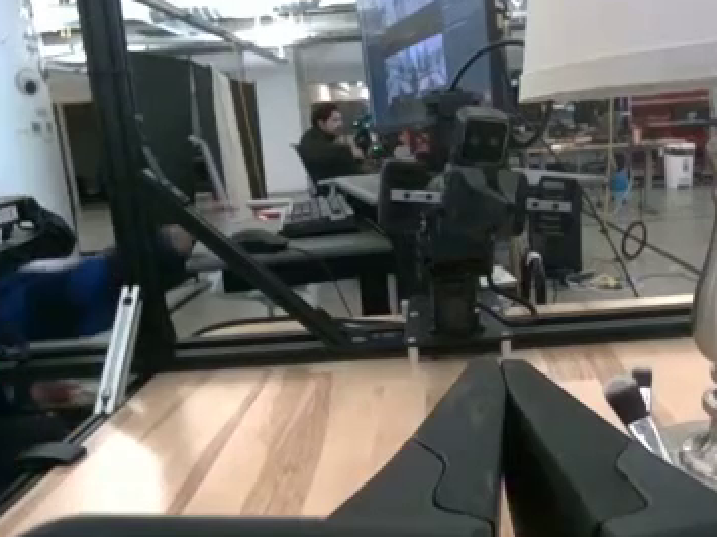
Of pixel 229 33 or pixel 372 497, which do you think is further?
pixel 229 33

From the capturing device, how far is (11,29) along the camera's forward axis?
152.50 inches

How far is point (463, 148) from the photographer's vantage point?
1.986ft

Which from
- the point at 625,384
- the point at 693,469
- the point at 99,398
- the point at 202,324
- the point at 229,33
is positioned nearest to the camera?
the point at 625,384

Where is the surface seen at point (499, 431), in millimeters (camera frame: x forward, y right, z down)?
(77, 17, 19)

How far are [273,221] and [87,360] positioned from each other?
0.66m

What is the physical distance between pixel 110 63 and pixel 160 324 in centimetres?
29.1

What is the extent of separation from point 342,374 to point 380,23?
968 millimetres

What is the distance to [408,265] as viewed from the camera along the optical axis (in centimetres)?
112.4

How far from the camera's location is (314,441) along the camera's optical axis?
1.903 ft

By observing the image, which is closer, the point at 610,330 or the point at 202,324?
the point at 610,330

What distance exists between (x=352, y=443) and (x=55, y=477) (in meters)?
0.24

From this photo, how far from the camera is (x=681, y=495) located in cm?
5.9

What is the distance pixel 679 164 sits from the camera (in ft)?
16.40

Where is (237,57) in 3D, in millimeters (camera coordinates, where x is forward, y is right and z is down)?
(5233, -920, -1638)

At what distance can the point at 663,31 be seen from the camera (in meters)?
0.28

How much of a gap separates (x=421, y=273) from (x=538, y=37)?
1.481 feet

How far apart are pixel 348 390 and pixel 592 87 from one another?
45.3 centimetres

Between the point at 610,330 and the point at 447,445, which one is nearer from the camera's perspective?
the point at 447,445

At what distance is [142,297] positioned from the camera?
780 millimetres

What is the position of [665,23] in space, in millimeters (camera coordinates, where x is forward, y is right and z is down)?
(274, 135, -108)

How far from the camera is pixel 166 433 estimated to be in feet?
2.06

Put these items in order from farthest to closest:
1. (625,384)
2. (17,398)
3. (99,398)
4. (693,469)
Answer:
(17,398)
(99,398)
(693,469)
(625,384)
